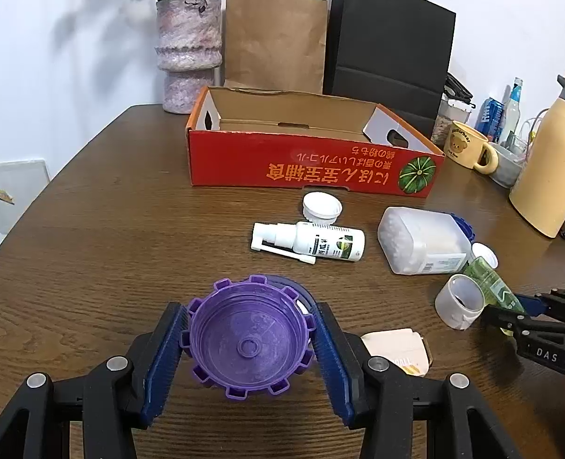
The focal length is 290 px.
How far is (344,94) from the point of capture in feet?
1.676

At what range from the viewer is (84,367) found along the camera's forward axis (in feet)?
0.461

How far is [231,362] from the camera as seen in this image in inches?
4.14

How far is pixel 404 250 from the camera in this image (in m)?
0.237

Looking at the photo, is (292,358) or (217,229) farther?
(217,229)

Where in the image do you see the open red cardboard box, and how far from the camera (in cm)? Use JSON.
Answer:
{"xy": [309, 166], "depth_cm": 31.8}

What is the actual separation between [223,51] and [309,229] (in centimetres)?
47.6

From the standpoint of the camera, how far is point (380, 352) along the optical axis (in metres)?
0.147

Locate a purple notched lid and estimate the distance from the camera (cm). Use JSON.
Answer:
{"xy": [246, 348], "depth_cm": 11.1}

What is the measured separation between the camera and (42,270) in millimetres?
190

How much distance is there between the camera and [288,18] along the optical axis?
0.450 meters

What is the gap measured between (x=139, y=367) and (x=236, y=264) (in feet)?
0.556

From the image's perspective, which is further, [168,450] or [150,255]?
[150,255]

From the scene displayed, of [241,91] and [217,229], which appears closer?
[217,229]

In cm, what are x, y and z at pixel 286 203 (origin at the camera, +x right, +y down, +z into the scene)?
(0.4, -2.8, 31.4)

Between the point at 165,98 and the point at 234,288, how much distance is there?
527 millimetres

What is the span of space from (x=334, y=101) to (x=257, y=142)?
275 mm

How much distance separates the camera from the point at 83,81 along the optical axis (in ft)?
1.678

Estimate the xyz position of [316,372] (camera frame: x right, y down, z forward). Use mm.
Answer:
(25, 93, 173)

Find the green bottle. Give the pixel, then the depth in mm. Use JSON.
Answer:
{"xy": [488, 280], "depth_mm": 221}

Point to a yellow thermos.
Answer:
(553, 161)
